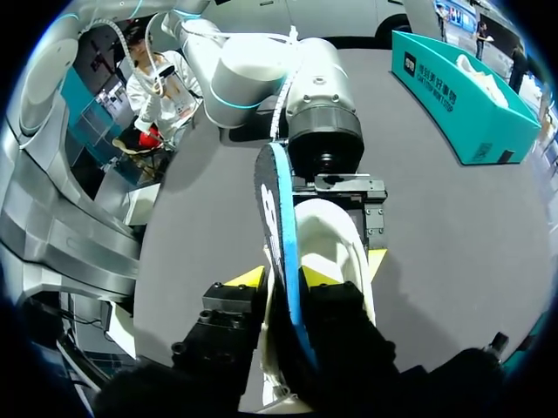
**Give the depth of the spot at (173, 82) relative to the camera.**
Around 85.0 cm

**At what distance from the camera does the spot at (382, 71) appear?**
Around 38.4 cm

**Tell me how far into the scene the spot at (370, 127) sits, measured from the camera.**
Around 28.6 cm

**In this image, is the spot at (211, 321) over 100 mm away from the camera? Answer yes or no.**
No

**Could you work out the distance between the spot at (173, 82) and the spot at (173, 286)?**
Around 121.5 cm

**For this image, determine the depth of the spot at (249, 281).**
Around 9.5 cm

